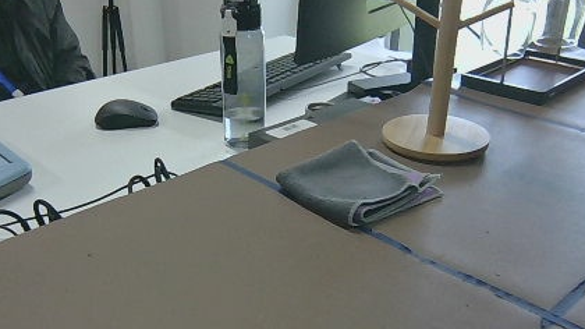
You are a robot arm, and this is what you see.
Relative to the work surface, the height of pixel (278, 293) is 0 mm.
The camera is 312 mm above the work surface.
